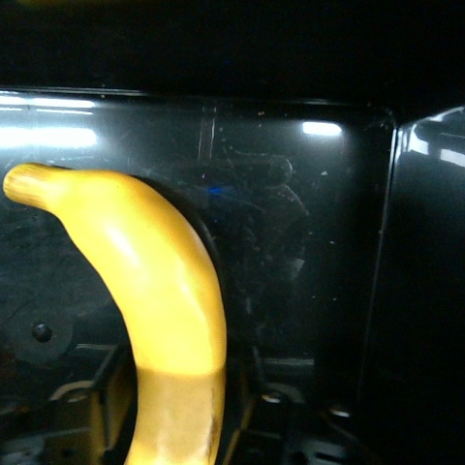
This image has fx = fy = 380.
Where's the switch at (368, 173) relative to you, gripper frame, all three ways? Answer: I don't see any switch in this image.
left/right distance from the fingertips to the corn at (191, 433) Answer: I can't tell, because I don't see any corn.
